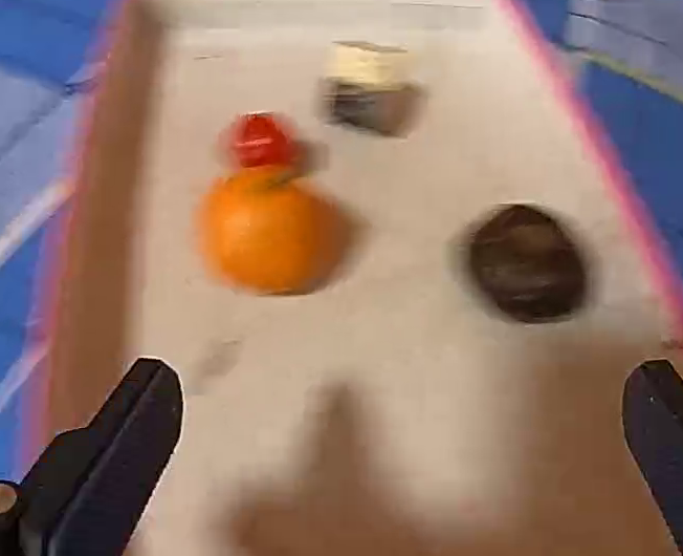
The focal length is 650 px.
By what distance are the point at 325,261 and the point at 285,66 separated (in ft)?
0.364

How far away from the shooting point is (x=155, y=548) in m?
0.159

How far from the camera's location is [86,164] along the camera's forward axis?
20.2cm

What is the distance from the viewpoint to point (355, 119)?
0.250m

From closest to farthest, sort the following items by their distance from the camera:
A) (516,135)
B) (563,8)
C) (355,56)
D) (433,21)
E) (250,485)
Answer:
(250,485) → (355,56) → (516,135) → (433,21) → (563,8)

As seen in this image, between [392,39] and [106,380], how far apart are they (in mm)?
210

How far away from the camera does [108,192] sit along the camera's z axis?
0.723 ft

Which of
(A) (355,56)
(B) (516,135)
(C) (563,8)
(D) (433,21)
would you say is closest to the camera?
(A) (355,56)

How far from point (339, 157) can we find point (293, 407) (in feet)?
0.349

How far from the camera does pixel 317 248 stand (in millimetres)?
195

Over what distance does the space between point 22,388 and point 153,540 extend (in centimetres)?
6.2

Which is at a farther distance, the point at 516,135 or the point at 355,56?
the point at 516,135

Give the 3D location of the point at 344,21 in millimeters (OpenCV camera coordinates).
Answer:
(0, -124, 295)

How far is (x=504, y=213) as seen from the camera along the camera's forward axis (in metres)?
0.207

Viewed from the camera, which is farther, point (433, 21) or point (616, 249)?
point (433, 21)

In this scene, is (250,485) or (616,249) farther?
(616,249)

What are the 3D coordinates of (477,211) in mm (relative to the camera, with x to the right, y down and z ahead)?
(51, -25, 238)

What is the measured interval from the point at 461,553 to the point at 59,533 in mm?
124

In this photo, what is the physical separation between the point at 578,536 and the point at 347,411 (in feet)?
0.255

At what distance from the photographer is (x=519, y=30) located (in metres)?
0.277

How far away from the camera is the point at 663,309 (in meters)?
0.191

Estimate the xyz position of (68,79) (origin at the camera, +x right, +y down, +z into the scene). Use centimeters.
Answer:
(-12.9, -8.8, 27.1)

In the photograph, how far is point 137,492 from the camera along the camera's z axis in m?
0.092
